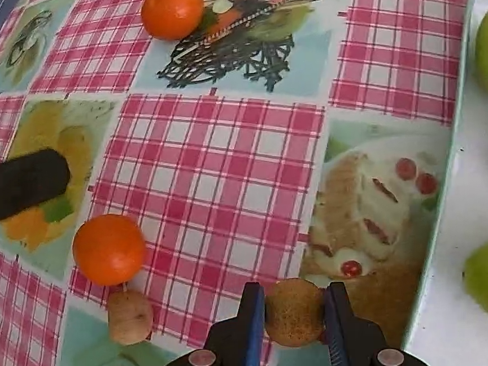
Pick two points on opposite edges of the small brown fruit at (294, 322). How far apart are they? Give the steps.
Real size ≈ 2.5 cm
Edge pixels: (294, 278), (294, 347)
Size in pixels = 347 − 278 = 69 px
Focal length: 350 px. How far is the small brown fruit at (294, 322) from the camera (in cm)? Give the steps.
Depth = focal length × real size ÷ size in pixels = 350 × 2.5 ÷ 69 = 12.7 cm
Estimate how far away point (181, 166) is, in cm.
16.7
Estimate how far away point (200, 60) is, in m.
0.181
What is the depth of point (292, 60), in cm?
16.8
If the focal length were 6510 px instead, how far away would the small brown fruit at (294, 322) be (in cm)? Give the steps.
Depth = focal length × real size ÷ size in pixels = 6510 × 2.5 ÷ 69 = 235.9 cm
